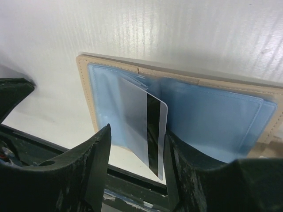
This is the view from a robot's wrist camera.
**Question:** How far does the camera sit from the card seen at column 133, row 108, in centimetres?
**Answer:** About 14.0 cm.

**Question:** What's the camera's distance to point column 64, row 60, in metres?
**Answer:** About 0.157 m.

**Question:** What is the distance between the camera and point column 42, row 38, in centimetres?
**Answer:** About 15.0 cm.

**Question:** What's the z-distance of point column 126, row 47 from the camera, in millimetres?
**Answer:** About 126 mm.

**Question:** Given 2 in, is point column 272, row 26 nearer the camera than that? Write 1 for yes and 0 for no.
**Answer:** 0

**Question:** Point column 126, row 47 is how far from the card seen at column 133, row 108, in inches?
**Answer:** About 1.8 in.

